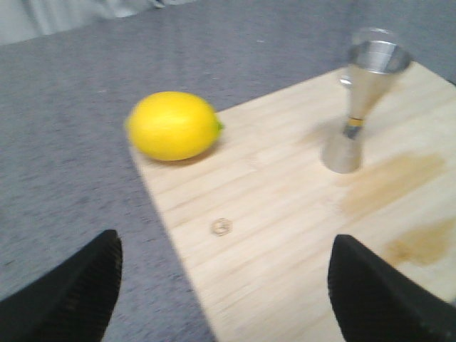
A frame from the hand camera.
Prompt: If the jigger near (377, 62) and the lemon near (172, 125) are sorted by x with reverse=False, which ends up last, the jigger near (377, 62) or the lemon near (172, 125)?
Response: The jigger.

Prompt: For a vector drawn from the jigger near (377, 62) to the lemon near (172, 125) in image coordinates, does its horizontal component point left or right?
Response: Left.

